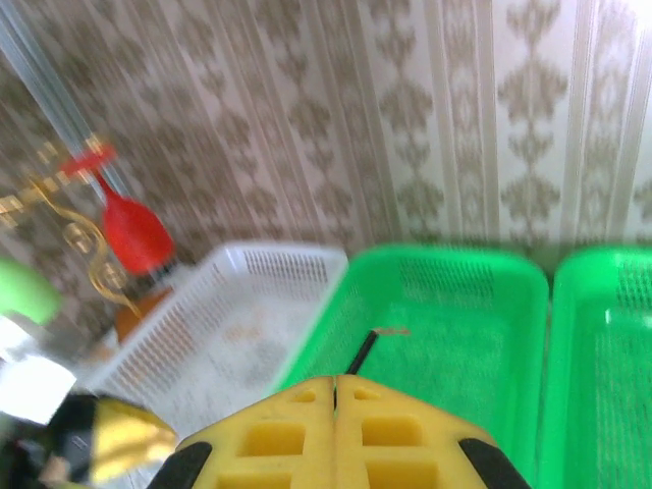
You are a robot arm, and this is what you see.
Q1. how far is the spot at pixel (277, 473) from the spot at pixel (39, 111) in real life
I need it in cm. Round it. Digits only.
A1. 88

Q2. how far is the spot at pixel (386, 266) from the spot at pixel (39, 404) in real life
I need it in cm. Round it. Digits only.
A2. 46

Q3. how far is the spot at pixel (482, 218) from the spot at pixel (554, 32) in real life
I need it in cm. Round it. Digits only.
A3. 24

Q4. Camera distance of the spot at pixel (482, 218) in cm? Round it. Digits only.
A4. 55

Q5. Depth of the spot at pixel (20, 169) from the viewer in cm? Round it. Digits only.
A5. 70

Q6. What's the z-distance of the spot at pixel (386, 266) from the camera in cm? Round it. Digits only.
A6. 60

Q7. closest to cam between the spot at pixel (39, 111) and the spot at pixel (39, 404)?
A7. spot at pixel (39, 404)

